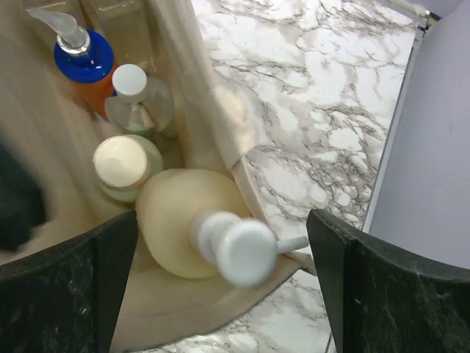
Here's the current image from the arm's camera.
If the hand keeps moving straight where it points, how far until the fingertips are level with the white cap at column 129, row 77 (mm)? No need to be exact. 153 mm.
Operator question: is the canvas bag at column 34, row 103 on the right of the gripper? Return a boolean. False
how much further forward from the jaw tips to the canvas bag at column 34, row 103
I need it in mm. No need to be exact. 172 mm.
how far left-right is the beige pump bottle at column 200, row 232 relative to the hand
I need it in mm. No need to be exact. Left 12 mm.
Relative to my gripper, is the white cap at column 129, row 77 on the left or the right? Left.
